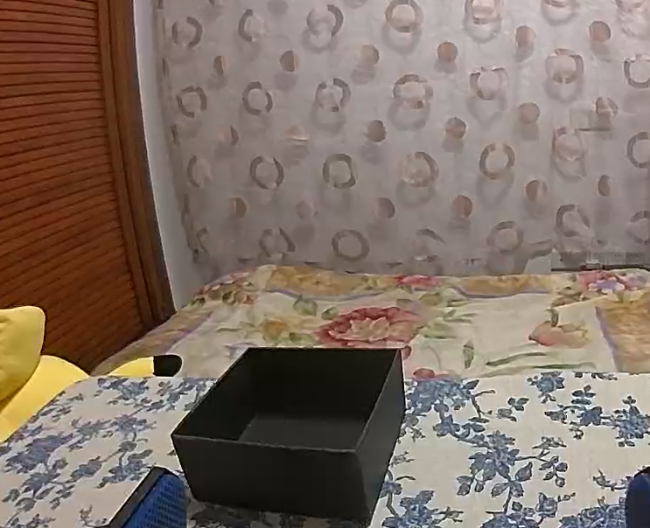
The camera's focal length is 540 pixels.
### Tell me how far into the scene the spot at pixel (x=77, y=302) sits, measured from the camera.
Maybe 124.2 cm.

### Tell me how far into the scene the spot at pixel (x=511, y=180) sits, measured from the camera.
Maybe 208.6 cm.

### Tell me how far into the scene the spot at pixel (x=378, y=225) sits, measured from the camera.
Maybe 227.8 cm.

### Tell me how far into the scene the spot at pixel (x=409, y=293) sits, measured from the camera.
Maybe 147.6 cm.

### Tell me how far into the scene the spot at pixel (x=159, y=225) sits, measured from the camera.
Maybe 243.7 cm.

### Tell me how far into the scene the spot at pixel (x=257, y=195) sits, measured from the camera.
Maybe 237.7 cm.

